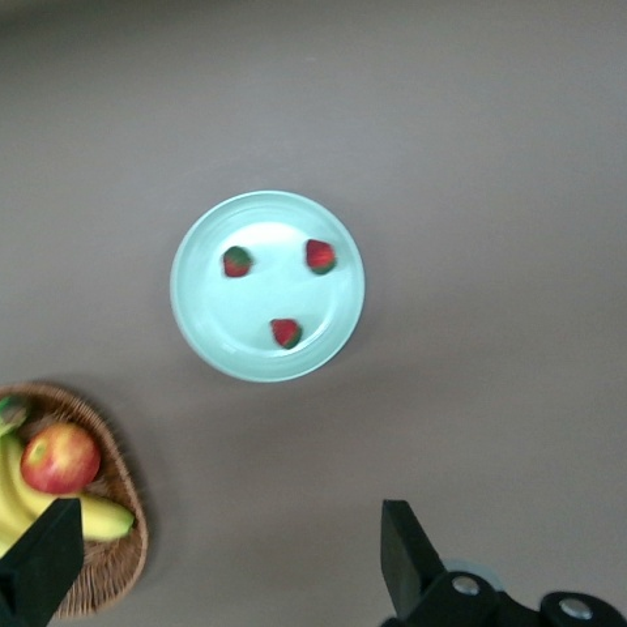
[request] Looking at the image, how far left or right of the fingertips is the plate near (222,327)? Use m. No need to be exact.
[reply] 0.04 m left, roughly.
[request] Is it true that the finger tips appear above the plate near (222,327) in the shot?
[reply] No.
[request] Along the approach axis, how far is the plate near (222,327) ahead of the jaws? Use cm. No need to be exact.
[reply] 38 cm in the pointing direction.
